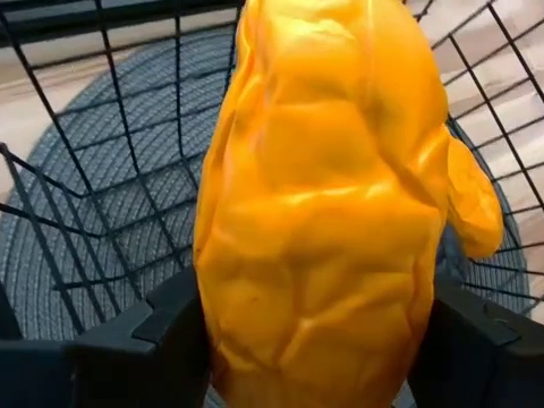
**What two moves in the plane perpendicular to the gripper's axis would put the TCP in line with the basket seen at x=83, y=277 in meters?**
Jog 0.112m to the left and 0.046m down.

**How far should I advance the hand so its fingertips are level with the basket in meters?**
Looks like 0.073m.

